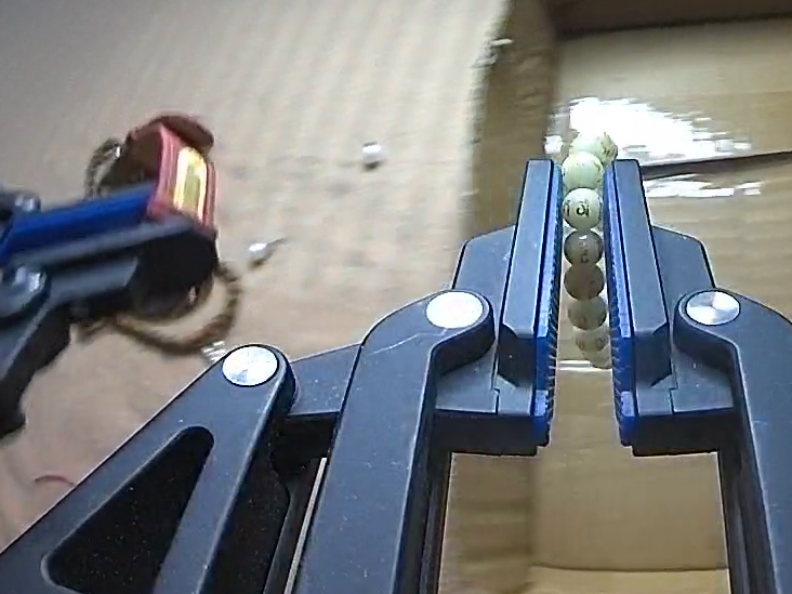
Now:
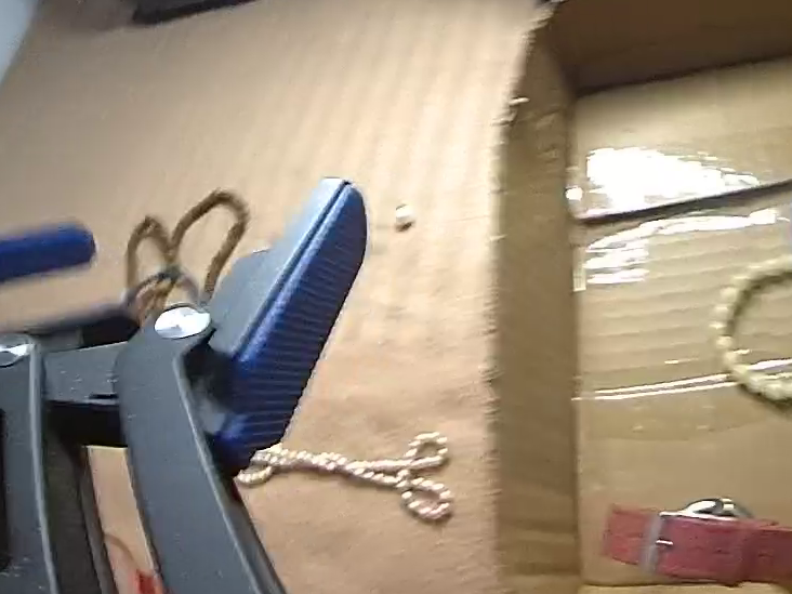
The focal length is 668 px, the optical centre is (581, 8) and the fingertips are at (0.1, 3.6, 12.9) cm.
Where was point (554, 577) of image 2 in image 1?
[506, 560]
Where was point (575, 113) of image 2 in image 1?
[560, 56]
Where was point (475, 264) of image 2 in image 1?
[444, 215]
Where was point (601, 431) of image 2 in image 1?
[565, 405]
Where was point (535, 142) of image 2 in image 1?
[516, 86]
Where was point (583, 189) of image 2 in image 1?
[564, 140]
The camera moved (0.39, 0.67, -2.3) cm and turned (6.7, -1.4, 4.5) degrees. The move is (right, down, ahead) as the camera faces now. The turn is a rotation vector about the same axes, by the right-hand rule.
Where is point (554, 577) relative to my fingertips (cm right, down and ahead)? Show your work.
Match in image 1: (506, 560)
Lens distortion: large, but it has little effect on this depth
With the camera's turn undone = (506, 560) rotated by (-6.7, 1.4, -4.5) degrees = (567, 709)
Disparity in y = 709 − 577 = 132 px
Pixels from centre = 709 − 8 = 701 px
Depth = (focal length × move down − pixels from centre × move ahead) / disparity = (668 × 0.67 − 701 × (-2.3)) / 132 = (447.56 − (-1612.3)) / 132 = 2059.86 / 132 = 15.6 cm
Right of the camera ≈ -0.9 cm
Down from the camera ≈ 18.3 cm
Offset = (right, down, depth) − fingertips = (-0.9, 18.3, 15.6) − (0.1, 3.6, 12.9) = (-1.0, 14.7, 2.7) cm
Would closing now pinch that exact spot? no
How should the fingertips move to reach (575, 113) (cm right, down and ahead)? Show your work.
Match in image 1: (560, 56)
Lens distortion: small
With the camera's turn undone = (560, 56) rotated by (-6.7, 1.4, -4.5) degrees = (583, 136)
Disparity in y = 136 − 113 = 23 px
Pixels from centre = 136 − 8 = 128 px
Depth = (focal length × move down − pixels from centre × move ahead) / disparity = (668 × 0.67 − 128 × (-2.3)) / 23 = (447.56 − (-294.4)) / 23 = 741.96 / 23 = 32.3 cm
Right of the camera = (x − centre x) × depth / focal length = (575 − 581) × 32.3 / 668 = -0.3 cm
Down from the camera = (y − centre y) × depth / focal length = (113 − 8) × 32.3 / 668 = 5.1 cm
Offset = (right, down, depth) − fingertips = (-0.3, 5.1, 32.3) − (0.1, 3.6, 12.9) = (-0.4, 1.5, 19.4) cm
Would closing now pinch that exact spot? no
